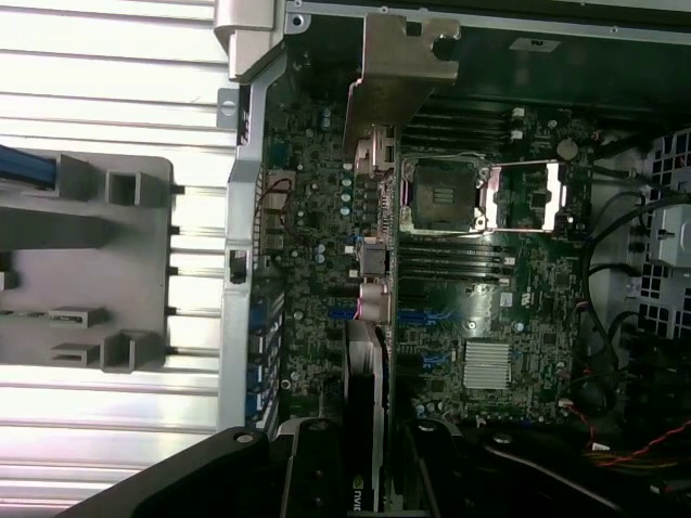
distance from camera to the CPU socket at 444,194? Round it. around 40 centimeters
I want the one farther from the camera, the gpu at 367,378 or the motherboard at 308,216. the motherboard
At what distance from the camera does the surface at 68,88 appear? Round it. around 41 centimeters
